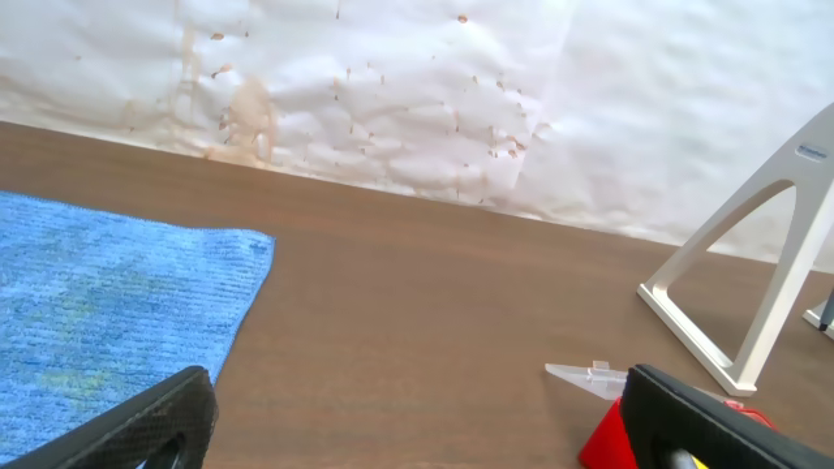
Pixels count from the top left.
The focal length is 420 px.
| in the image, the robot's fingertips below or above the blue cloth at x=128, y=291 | Below |
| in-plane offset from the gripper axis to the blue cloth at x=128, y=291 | Left: 23 cm; down: 11 cm |
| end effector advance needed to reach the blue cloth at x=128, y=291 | 19 cm |
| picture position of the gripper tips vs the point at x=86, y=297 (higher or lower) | Lower |
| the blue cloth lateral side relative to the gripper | Left |
